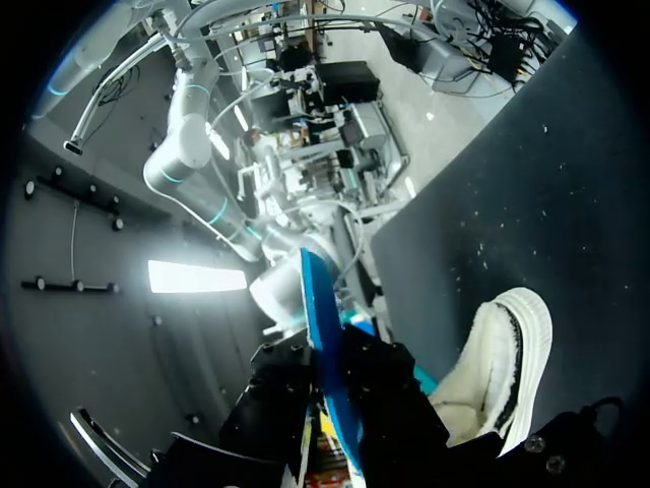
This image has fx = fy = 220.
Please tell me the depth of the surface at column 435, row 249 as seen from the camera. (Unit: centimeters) 31 cm
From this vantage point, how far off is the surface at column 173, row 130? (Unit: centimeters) 33 cm
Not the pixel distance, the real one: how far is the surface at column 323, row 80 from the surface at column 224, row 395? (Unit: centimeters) 471 cm
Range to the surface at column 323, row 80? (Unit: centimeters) 151 cm
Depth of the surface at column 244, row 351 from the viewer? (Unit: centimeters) 403 cm
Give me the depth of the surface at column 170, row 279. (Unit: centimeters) 162 cm
